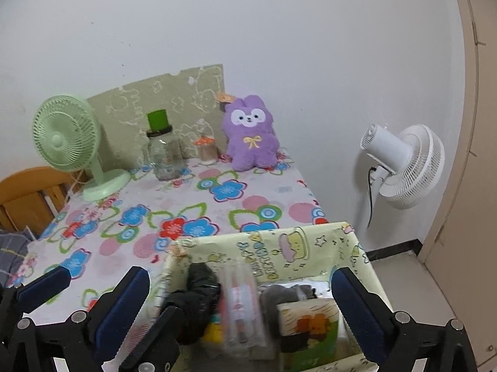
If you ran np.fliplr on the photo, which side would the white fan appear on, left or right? left
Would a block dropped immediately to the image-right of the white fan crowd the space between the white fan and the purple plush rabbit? no
